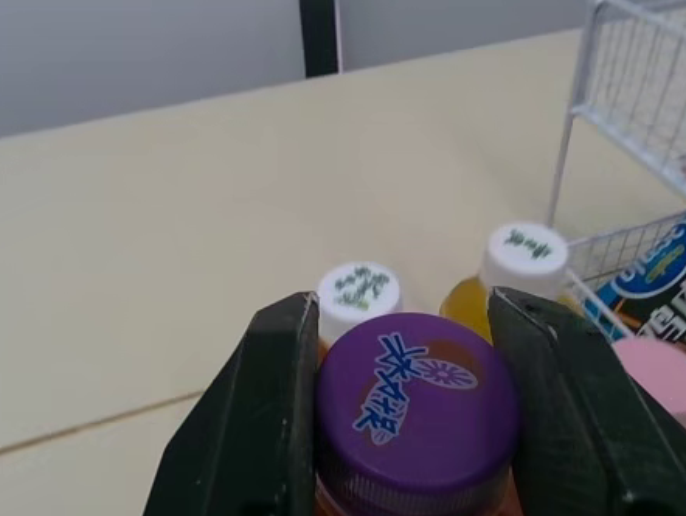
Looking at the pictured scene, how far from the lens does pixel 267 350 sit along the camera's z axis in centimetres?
7.5

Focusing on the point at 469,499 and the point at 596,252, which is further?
the point at 596,252

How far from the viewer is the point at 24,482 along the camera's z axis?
32.9cm

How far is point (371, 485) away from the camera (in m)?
0.074

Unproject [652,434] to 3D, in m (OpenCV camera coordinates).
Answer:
(0.032, 0.018, 0.062)

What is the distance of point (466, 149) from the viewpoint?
0.552 meters

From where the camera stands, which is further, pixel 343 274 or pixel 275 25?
pixel 275 25

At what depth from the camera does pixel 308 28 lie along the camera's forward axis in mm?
774

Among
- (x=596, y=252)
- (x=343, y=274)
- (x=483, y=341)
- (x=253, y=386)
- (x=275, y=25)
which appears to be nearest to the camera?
(x=253, y=386)

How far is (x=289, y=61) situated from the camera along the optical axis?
799mm

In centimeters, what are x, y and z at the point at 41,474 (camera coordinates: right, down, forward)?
(-16.3, 11.7, 33.1)

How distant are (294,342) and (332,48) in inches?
30.81

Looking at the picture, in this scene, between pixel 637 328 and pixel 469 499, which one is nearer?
pixel 469 499

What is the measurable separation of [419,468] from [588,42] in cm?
25.5

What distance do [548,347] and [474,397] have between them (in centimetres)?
1.3

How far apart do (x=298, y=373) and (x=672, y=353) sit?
14.6 cm

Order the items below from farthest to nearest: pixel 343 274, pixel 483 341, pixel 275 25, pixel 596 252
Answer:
pixel 275 25
pixel 596 252
pixel 343 274
pixel 483 341

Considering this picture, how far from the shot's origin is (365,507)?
0.253 feet

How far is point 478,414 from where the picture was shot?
80 millimetres

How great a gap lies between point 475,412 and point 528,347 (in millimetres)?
11

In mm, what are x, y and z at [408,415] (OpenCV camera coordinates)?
(9, 20, 79)

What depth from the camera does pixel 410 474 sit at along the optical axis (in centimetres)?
7.3

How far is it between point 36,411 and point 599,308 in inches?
12.95
